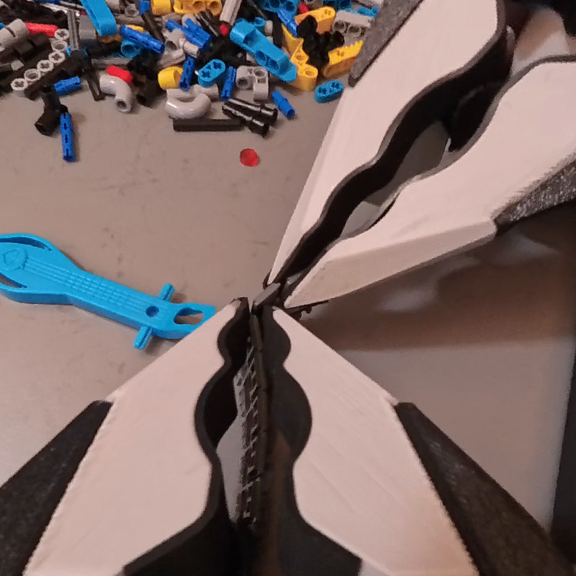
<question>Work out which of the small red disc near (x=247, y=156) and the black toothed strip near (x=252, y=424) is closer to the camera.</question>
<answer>black toothed strip</answer>
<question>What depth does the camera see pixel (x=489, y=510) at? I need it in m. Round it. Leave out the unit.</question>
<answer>0.07</answer>
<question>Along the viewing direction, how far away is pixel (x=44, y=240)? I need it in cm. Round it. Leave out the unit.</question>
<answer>18</answer>
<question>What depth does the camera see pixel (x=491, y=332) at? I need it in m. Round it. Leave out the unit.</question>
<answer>0.20</answer>
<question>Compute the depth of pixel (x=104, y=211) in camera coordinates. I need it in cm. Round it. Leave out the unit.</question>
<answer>20</answer>
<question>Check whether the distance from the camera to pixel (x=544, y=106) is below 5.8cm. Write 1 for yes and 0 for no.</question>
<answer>0</answer>
